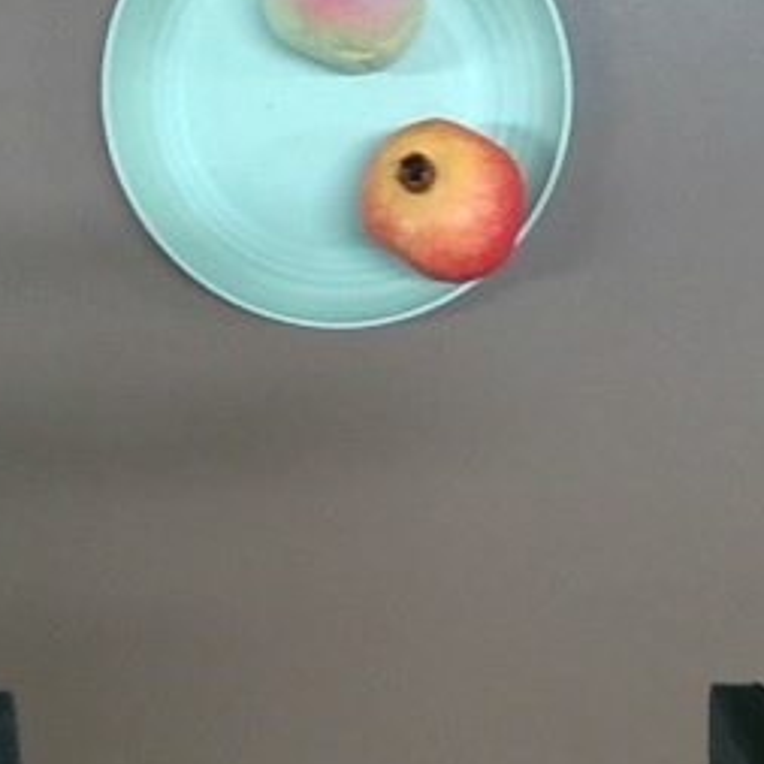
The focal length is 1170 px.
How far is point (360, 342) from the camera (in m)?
0.608
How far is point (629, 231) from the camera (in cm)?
59.9
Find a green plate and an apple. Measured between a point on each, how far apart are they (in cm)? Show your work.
Green plate: at (243, 143), depth: about 58.6 cm
Apple: at (439, 188), depth: about 52.5 cm
Gap in the image plane: about 10.2 cm
Depth gap = 58.6 - 52.5 = 6.1 cm
Total distance = sqrt(gap in the image plane^2 + depth gap^2) = sqrt(10.2^2 + 6.1^2) = 11.9 cm
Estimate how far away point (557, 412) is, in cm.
61.6
